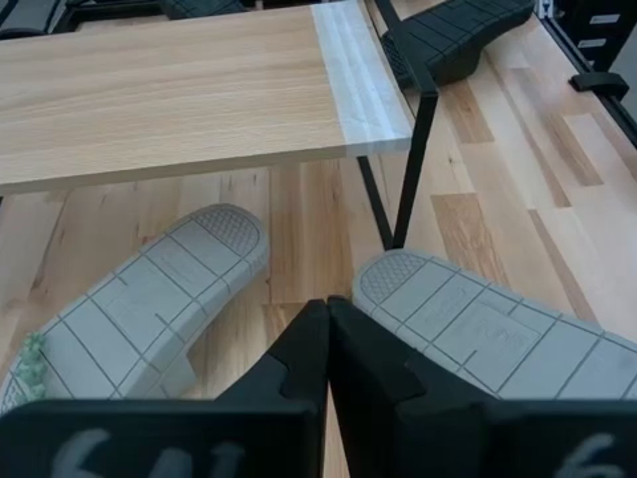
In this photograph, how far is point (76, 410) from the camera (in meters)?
0.032

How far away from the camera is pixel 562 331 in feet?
0.940

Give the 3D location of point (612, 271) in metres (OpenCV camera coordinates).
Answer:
(0.253, 0.028, 0.386)

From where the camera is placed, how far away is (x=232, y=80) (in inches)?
12.86

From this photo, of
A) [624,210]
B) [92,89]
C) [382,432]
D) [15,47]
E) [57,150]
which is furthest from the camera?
[624,210]

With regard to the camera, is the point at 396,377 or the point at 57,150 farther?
the point at 57,150

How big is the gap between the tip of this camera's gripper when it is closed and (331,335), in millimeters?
25

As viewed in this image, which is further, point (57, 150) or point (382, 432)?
point (57, 150)

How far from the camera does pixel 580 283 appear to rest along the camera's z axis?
378mm

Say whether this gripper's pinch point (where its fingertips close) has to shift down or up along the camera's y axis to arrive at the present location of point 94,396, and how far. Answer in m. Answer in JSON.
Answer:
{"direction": "down", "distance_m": 0.080}

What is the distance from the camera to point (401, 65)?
353 mm

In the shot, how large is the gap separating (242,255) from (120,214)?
0.195 meters

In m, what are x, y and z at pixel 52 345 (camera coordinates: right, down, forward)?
(-0.186, 0.075, 0.286)

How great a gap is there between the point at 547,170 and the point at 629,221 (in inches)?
3.47

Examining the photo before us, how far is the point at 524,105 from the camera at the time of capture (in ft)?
1.761

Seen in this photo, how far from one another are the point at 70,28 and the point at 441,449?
0.846 m

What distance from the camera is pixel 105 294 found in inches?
12.09

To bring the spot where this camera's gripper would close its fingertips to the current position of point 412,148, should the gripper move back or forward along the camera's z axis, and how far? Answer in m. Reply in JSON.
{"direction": "forward", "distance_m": 0.176}

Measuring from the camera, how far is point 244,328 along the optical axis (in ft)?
1.155

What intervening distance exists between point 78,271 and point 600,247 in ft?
1.583

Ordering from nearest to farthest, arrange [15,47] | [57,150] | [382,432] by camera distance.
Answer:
[382,432], [57,150], [15,47]

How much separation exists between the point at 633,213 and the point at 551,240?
92 mm

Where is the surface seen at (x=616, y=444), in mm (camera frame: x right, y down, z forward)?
(24, 17, 36)

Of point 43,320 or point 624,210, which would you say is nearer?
point 43,320

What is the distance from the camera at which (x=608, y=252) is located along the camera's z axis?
39.8 centimetres

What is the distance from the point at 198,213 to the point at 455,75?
389 millimetres

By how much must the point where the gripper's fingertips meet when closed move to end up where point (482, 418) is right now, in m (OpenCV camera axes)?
(0.012, -0.004, -0.071)
